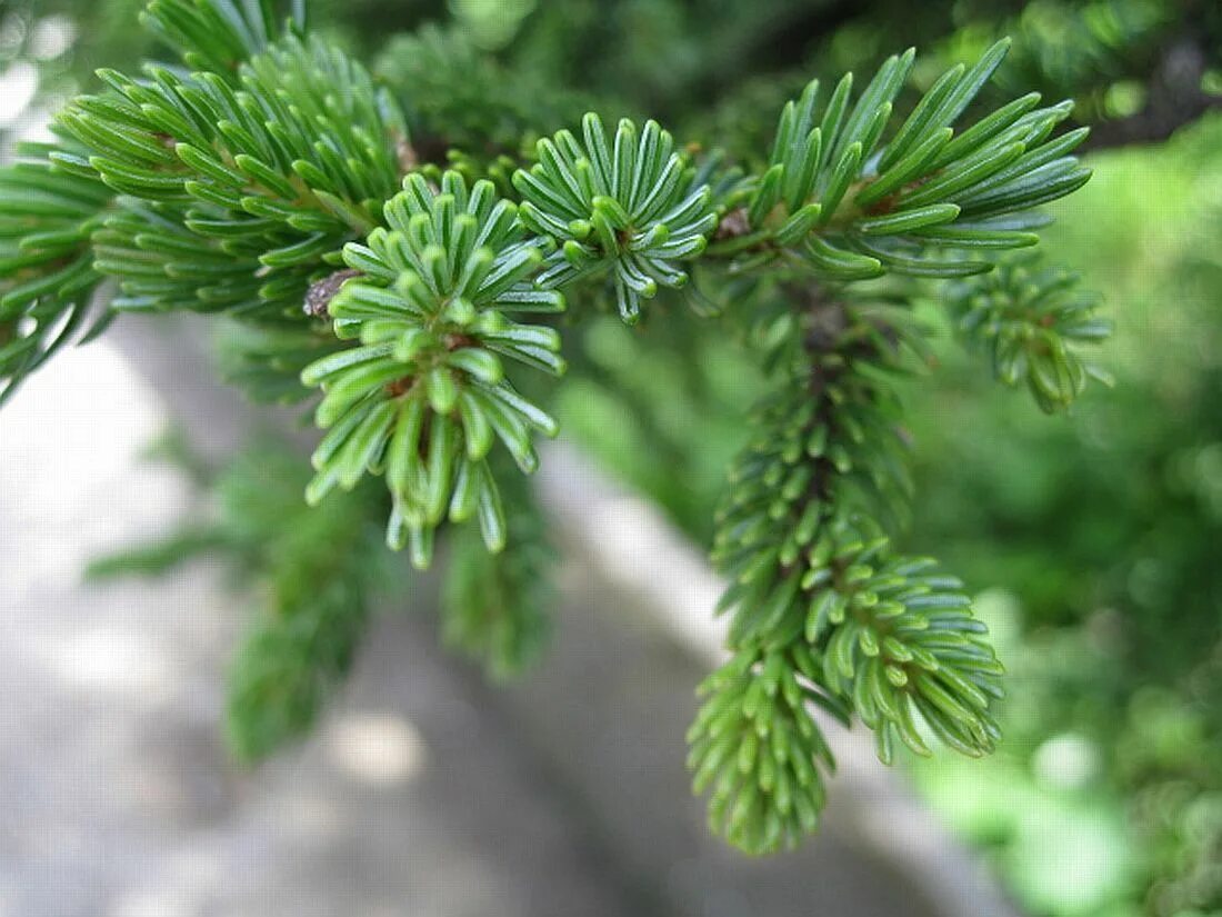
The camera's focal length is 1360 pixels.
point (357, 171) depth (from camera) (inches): 7.4
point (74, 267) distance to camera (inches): 8.2
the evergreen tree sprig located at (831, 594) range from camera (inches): 7.9
